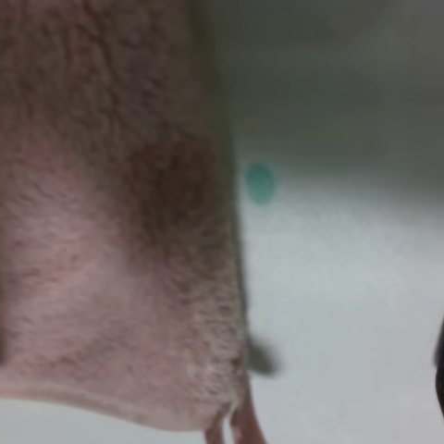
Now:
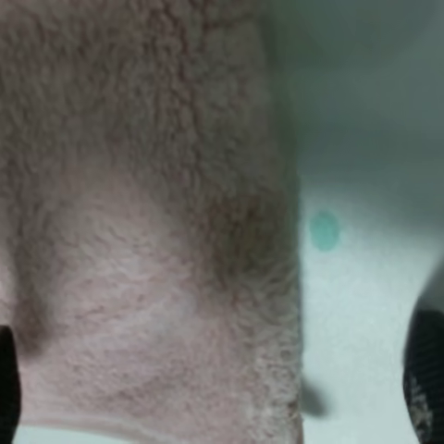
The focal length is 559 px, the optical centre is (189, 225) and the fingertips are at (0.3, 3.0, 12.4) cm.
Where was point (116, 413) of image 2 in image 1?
[59, 379]
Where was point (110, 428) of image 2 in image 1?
[56, 395]
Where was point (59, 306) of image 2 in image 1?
out of view
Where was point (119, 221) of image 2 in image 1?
[44, 177]
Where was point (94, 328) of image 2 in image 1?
[30, 293]
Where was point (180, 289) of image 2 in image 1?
[111, 245]
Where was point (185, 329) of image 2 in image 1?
[120, 288]
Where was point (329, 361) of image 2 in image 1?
[275, 318]
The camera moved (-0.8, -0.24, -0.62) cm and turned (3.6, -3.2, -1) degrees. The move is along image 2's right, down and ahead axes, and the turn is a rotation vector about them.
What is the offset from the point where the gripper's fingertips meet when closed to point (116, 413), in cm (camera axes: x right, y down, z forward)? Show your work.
Match in image 1: (59, 379)
Lens distortion: small
With the camera's turn undone = (59, 379) rotated by (-3.6, 3.2, 1) degrees = (86, 413)
Disparity in x = 86 - 116 = -30 px
Pixels from centre = 86 - 189 = -103 px
Depth = (focal length * move right - pixels from centre * move ahead) / disparity = (559 * (-0.8) - (-103) * (-0.62)) / (-30) = (-447.2 - 63.86) / (-30) = -511.06 / (-30) = 17.0 cm
Right of the camera = (x - centre x) * depth / focal length = (116 - 189) * 17.0 / 559 = -2.2 cm
Down from the camera = (y - centre y) * depth / focal length = (413 - 225) * 17.0 / 559 = 5.7 cm
Offset = (right, down, depth) - fingertips = (-2.2, 5.7, 17.0) - (0.3, 3.0, 12.4) = (-2.5, 2.7, 4.6) cm
Is that point where the fingertips would close? no
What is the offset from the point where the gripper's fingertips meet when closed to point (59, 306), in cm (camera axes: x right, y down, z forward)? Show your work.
Match in image 1: out of view, so can't triangulate
Depth ~ 14.6 cm
Right of the camera = (x - centre x) * depth / focal length = (59 - 189) * 14.6 / 559 = -3.4 cm
Down from the camera = (y - centre y) * depth / focal length = (306 - 225) * 14.6 / 559 = 2.1 cm
Offset = (right, down, depth) - fingertips = (-3.4, 2.1, 14.6) - (0.3, 3.0, 12.4) = (-3.7, -0.9, 2.2) cm
Is that point where the fingertips would close? no
